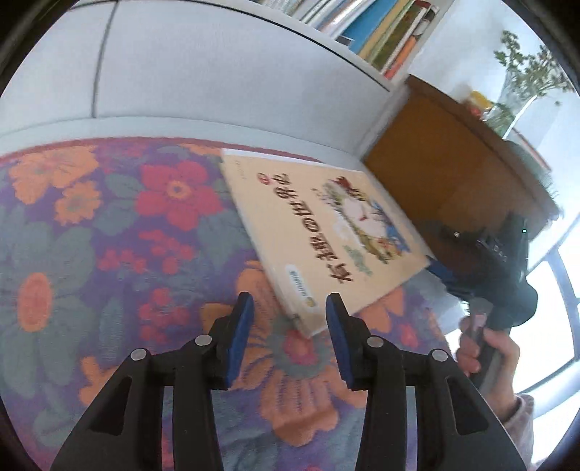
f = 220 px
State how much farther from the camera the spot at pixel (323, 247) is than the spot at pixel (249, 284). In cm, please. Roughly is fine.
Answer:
4 centimeters.
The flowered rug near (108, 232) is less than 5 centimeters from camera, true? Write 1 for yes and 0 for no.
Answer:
0
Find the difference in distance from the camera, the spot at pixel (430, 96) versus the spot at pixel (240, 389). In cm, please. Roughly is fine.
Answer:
21 centimeters.
